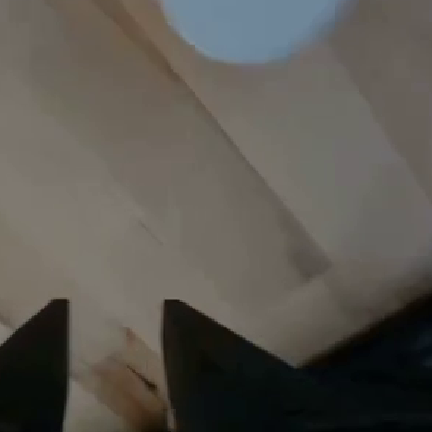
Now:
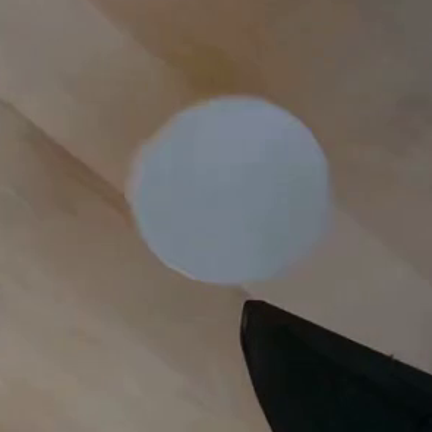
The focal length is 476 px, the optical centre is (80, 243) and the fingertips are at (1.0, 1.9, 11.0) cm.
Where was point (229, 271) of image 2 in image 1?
[240, 43]
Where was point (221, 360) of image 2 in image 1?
[175, 191]
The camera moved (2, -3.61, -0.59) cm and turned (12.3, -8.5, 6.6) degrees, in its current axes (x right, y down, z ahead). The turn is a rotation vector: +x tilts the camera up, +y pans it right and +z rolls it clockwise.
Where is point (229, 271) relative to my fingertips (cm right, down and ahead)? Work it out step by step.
Same point in image 1: (240, 43)
Lens distortion: small
Without the rotation = (240, 43) rotated by (-12.3, 8.5, -6.6) degrees = (290, 127)
Disparity in y = 127 − 271 = -144 px
Pixels from centre = 127 − 243 = -116 px
Depth = (focal length × move down − pixels from centre × move ahead) ÷ disparity = (476 × (-3.61) − (-116) × (-0.59)) ÷ (-144) = (-1718.36 − 68.44) ÷ (-144) = -1786.8 ÷ (-144) = 12.4 cm
Right of the camera = (x − centre x) × depth ÷ focal length = (229 − 80) × 12.4 ÷ 476 = 3.9 cm
Down from the camera = (y − centre y) × depth ÷ focal length = (271 − 243) × 12.4 ÷ 476 = 0.7 cm
From the fingertips = (right, down, depth) − fingertips = (3.9, 0.7, 12.4) − (1.0, 1.9, 11.0) = (2.9, -1.2, 1.4) cm
Between the fingers? no
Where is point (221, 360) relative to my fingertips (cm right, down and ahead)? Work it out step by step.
Same point in image 1: (175, 191)
Lens distortion: small
Without the rotation = (175, 191) rotated by (-12.3, 8.5, -6.6) degrees = (250, 278)
Disparity in y = 278 − 360 = -82 px
Pixels from centre = 278 − 243 = 35 px
Depth = (focal length × move down − pixels from centre × move ahead) ÷ disparity = (476 × (-3.61) − 35 × (-0.59)) ÷ (-82) = (-1718.36 − (-20.65)) ÷ (-82) = -1697.71 ÷ (-82) = 20.7 cm
Right of the camera = (x − centre x) × depth ÷ focal length = (221 − 80) × 20.7 ÷ 476 = 6.1 cm
Down from the camera = (y − centre y) × depth ÷ focal length = (360 − 243) × 20.7 ÷ 476 = 5.1 cm
From the fingertips = (right, down, depth) − fingertips = (6.1, 5.1, 20.7) − (1.0, 1.9, 11.0) = (5.1, 3.2, 9.7) cm
Between the fingers? no
